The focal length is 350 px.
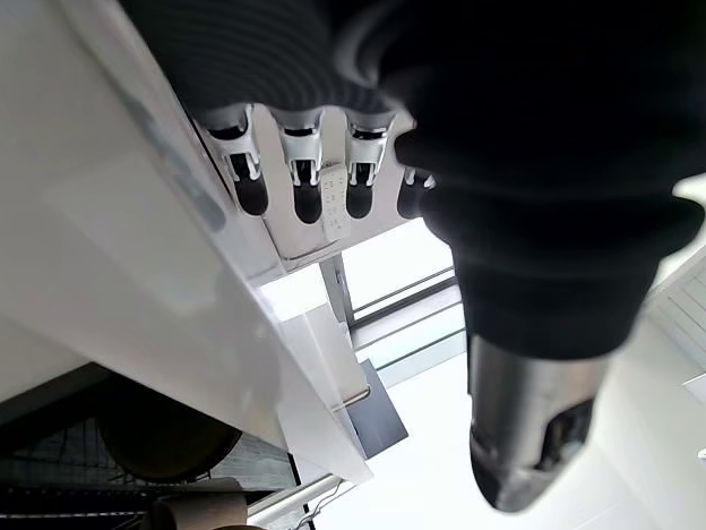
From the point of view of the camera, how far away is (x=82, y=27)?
5.0cm

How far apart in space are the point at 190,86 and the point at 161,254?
36 millimetres

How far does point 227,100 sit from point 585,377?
93 millimetres

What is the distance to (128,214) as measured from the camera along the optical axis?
0.069 m

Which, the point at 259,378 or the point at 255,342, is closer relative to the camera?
the point at 255,342

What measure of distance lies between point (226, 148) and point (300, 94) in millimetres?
67

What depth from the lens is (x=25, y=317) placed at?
79 millimetres

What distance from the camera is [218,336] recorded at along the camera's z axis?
11.3cm

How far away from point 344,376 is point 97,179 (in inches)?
37.50

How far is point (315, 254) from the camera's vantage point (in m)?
0.997

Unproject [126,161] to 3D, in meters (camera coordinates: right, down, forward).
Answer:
(-0.039, -0.017, 0.062)

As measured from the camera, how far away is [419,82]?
0.183ft

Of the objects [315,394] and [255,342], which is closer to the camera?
[255,342]

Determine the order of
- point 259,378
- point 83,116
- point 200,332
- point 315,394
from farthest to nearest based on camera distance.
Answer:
point 315,394 → point 259,378 → point 200,332 → point 83,116

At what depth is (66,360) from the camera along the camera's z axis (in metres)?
0.151

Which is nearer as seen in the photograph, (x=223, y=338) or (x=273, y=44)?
(x=273, y=44)

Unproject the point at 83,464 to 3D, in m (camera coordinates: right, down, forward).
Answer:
(-0.168, 0.125, 0.215)

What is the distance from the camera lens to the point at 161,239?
76 millimetres

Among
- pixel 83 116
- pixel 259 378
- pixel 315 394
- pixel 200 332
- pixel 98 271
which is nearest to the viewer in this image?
pixel 83 116

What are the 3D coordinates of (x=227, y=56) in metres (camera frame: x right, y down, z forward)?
(-0.023, -0.038, 0.068)

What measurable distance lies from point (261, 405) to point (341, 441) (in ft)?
0.596

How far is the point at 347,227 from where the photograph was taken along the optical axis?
95.7 centimetres

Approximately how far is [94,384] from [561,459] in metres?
0.192
